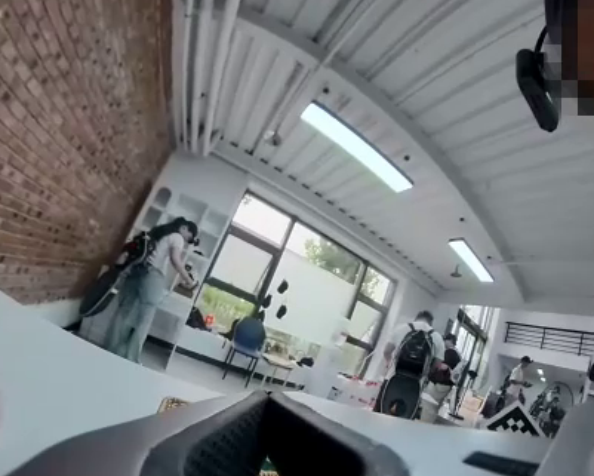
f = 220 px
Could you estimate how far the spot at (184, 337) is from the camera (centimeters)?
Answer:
241.8 cm
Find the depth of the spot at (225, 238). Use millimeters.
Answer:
3287 mm
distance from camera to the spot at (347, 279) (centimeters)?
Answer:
411.4 cm
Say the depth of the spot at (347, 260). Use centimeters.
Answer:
417.3 cm
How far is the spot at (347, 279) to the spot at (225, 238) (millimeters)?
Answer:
2311 mm
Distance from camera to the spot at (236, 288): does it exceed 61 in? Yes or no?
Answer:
yes
